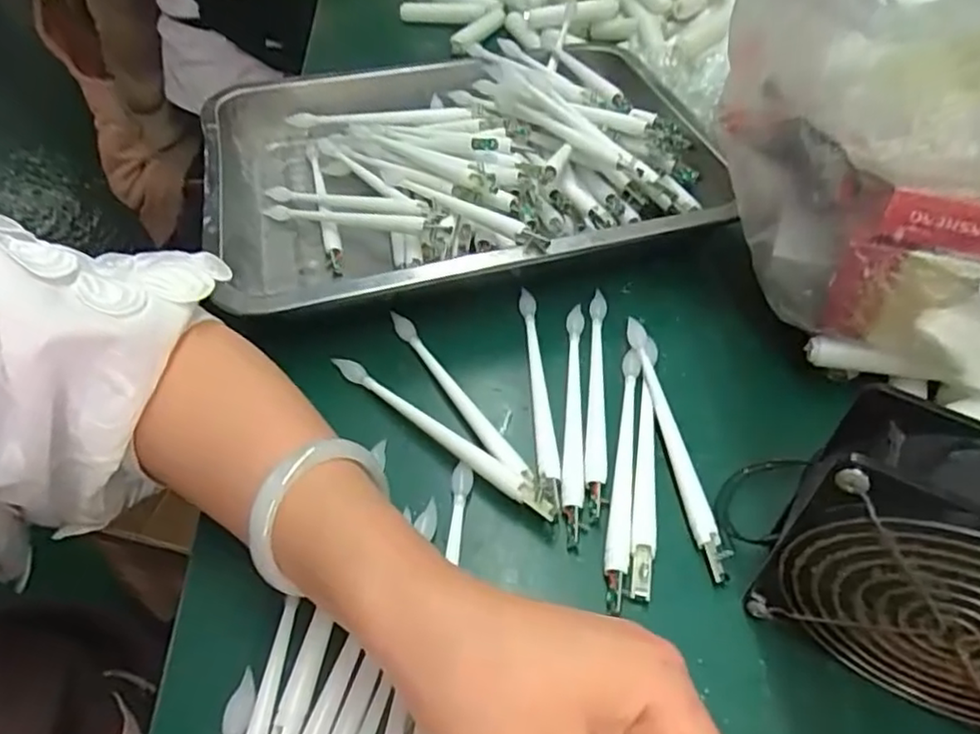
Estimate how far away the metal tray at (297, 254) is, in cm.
47.5
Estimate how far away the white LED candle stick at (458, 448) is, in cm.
35.1
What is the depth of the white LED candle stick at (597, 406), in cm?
37.4
